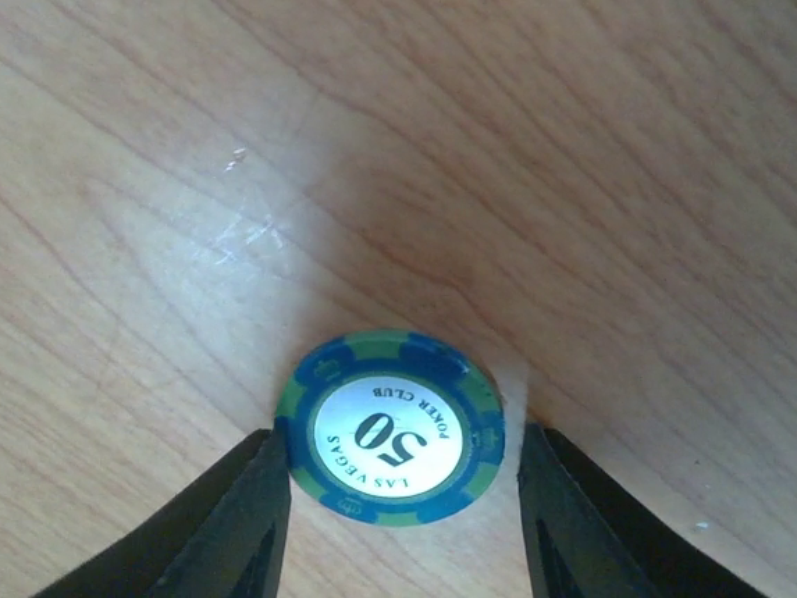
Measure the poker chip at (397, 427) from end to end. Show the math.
True size ≈ 3.8 cm
Edges: (280, 427), (504, 427)
Apparent size = 504 − 280 = 224 px
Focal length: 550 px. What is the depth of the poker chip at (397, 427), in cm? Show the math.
Distance from the camera = focal length × true size / apparent size = 550 × 3.8 / 224 = 9.3 cm
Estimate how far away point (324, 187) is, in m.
0.081
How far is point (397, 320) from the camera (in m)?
0.088
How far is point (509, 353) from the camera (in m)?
0.089
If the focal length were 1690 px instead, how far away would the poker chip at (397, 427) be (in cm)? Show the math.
Distance from the camera = focal length × true size / apparent size = 1690 × 3.8 / 224 = 28.7 cm
